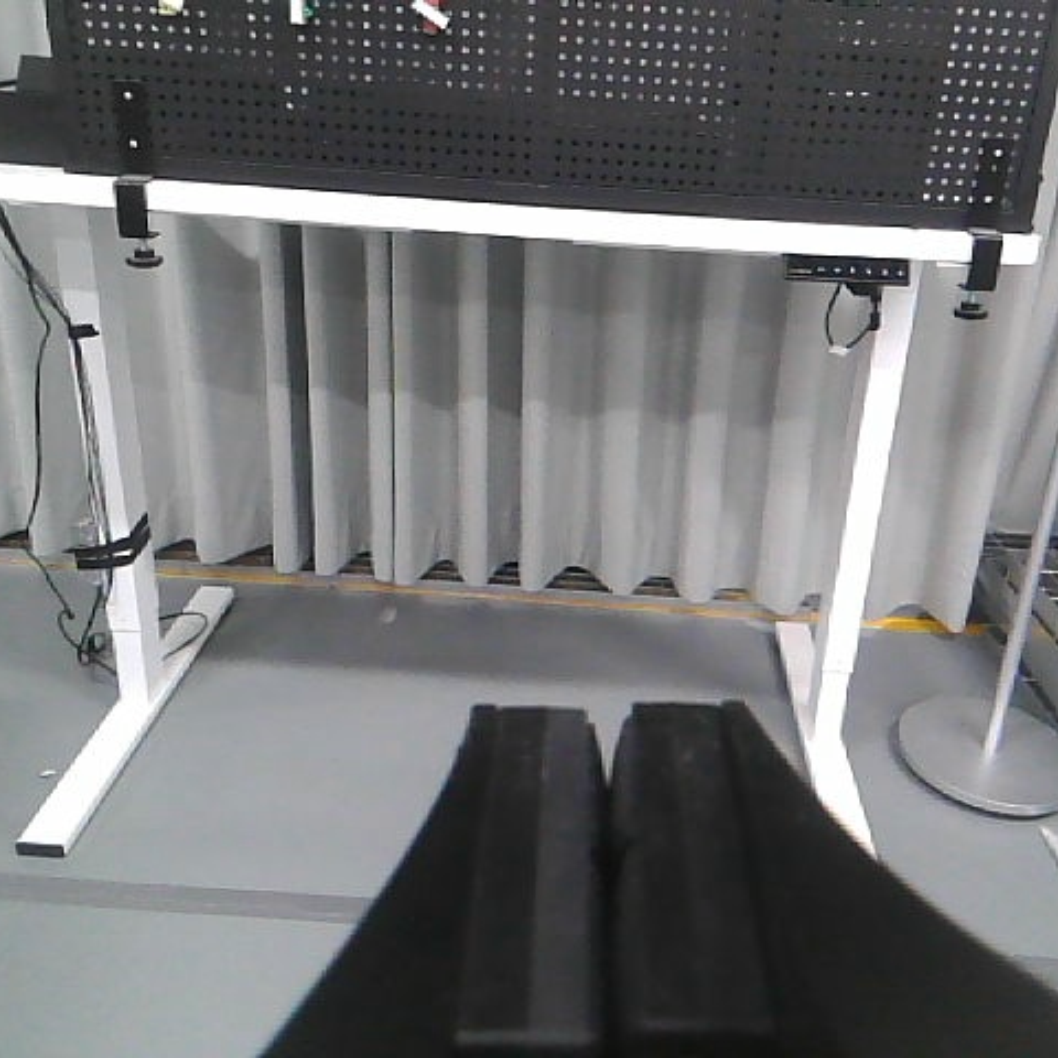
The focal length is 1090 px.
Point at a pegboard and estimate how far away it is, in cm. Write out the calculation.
Pixel: (832, 111)
Opposite edges: (69, 115), (1050, 115)
Span in pixels = 1050 - 69 = 981 px
Physical span ≈ 97.4 cm
Depth = focal length · physical span / span in pixels = 1090 · 97.4 / 981 = 108.2 cm
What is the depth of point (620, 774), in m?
0.102
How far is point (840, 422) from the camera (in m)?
1.896
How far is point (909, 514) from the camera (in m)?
2.002
